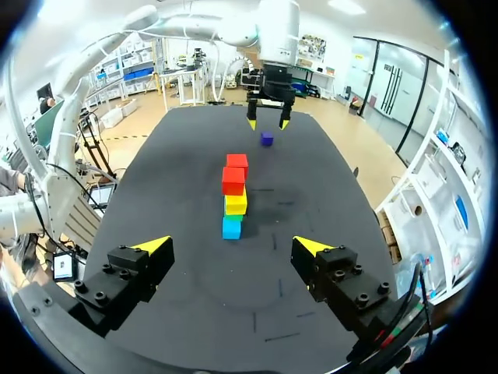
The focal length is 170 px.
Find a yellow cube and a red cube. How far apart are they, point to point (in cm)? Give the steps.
Yellow cube: pixel (236, 204), depth: about 23.5 cm
Red cube: pixel (232, 179), depth: about 22.5 cm
Offset in the image plane: about 3.6 cm
Depth offset = 23.5 - 22.5 = 1.0 cm
Total distance = sqrt(offset in the image plane^2 + depth offset^2) = sqrt(3.6^2 + 1.0^2) = 3.7 cm
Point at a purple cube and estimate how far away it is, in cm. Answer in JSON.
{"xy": [267, 136], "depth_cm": 47.6}
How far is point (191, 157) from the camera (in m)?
0.439
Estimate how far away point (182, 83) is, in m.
2.460
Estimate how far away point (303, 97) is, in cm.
351.7
